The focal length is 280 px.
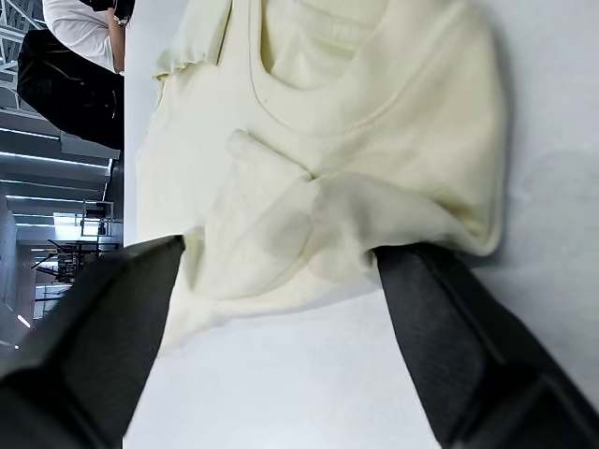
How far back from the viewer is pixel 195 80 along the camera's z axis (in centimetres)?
25.1

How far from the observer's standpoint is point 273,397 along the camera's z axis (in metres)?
0.14

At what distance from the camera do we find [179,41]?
0.29 m

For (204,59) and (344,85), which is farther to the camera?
(204,59)

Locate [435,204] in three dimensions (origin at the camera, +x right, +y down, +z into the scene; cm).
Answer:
(3.4, -0.8, 7.0)

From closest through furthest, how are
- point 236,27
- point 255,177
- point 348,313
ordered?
point 348,313 → point 255,177 → point 236,27

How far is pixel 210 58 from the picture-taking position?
226mm

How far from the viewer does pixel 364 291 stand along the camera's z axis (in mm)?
85

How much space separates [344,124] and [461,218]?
0.06 m

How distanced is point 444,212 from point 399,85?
0.04 meters

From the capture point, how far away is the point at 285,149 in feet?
0.40

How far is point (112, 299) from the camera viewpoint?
6.1 centimetres

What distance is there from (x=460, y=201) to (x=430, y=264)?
0.058ft

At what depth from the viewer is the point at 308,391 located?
0.12 m

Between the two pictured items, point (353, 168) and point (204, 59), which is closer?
point (353, 168)

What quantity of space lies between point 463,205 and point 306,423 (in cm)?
11.1

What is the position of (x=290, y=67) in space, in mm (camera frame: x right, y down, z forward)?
(-4, -82, 137)

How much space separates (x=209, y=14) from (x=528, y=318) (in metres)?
0.29

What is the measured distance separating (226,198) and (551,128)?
0.14m

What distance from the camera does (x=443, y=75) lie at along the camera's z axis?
0.08 m

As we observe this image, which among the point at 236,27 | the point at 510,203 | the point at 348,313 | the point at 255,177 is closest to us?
the point at 510,203

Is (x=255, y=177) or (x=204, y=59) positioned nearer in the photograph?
(x=255, y=177)

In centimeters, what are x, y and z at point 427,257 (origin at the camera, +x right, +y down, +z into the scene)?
(2.9, 0.4, 6.4)
